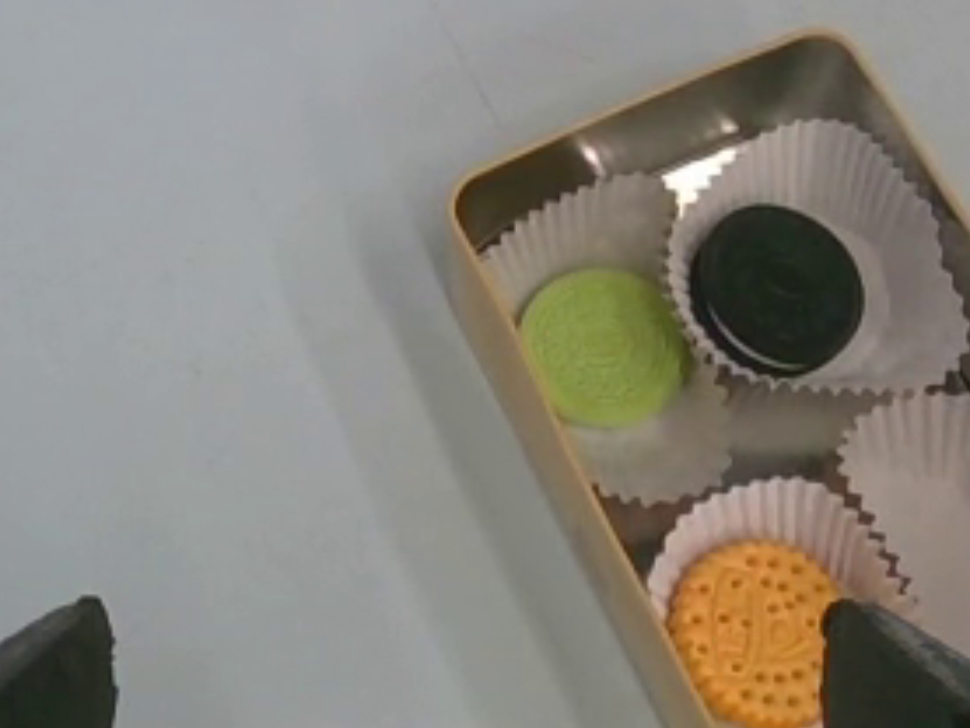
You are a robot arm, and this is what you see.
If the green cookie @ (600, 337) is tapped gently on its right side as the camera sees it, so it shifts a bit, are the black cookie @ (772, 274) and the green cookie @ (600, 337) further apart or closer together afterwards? further apart
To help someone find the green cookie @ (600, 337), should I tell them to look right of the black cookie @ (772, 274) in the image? no
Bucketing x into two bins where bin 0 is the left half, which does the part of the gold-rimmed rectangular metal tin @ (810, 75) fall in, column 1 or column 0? column 1
